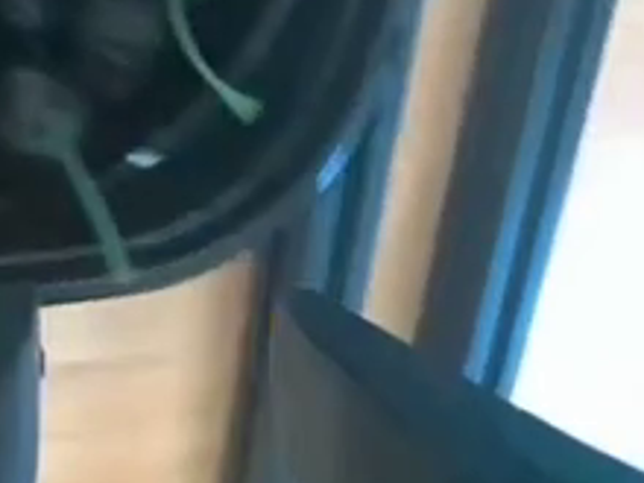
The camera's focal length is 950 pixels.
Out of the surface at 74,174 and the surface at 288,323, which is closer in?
The surface at 288,323
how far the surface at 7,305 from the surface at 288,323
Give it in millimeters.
29 mm
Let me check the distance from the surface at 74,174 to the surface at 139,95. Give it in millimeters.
20 mm
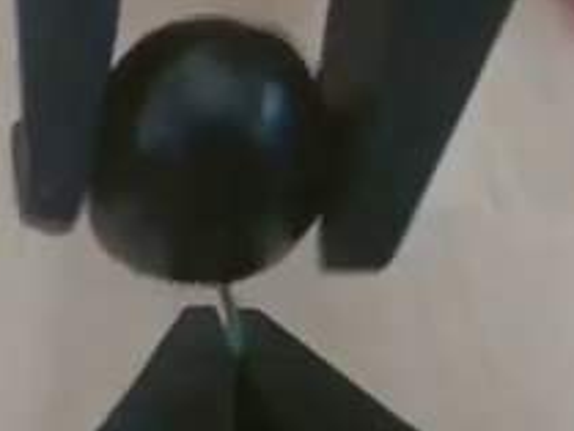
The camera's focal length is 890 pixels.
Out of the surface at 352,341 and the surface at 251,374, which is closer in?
The surface at 251,374
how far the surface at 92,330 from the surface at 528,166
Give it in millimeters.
129 mm
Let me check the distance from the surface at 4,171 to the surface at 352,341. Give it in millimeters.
118 mm
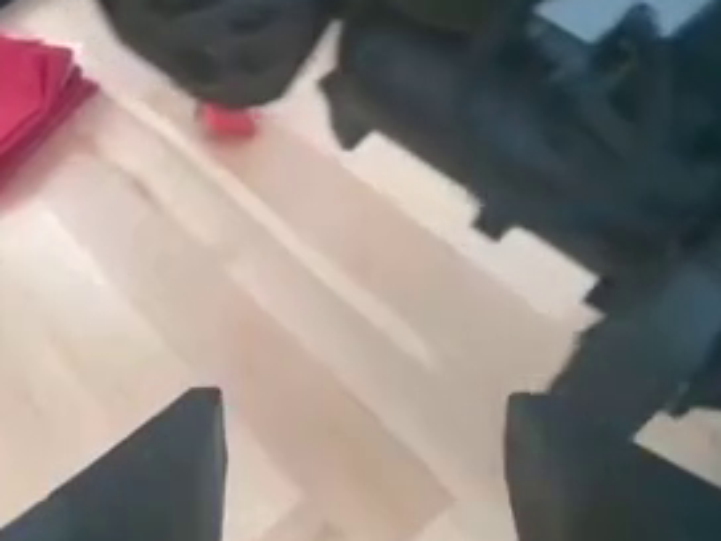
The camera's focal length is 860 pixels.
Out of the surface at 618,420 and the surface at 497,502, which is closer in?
The surface at 618,420
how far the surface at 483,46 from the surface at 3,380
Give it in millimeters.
323 mm
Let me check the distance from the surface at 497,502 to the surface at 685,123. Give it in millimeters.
207 mm
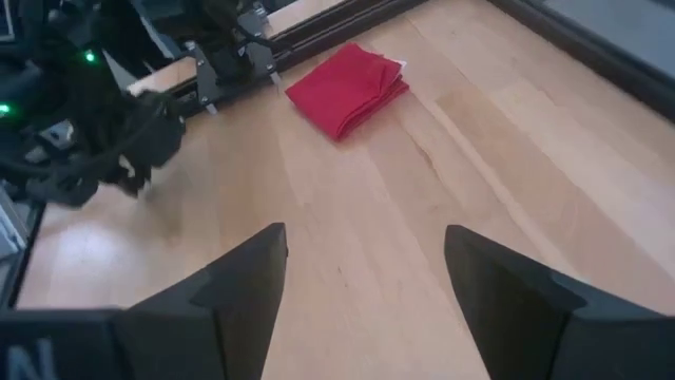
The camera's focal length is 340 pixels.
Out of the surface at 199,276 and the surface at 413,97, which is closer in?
The surface at 199,276
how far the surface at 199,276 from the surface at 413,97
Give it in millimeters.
372 mm
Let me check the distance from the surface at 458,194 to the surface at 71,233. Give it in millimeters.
506 mm
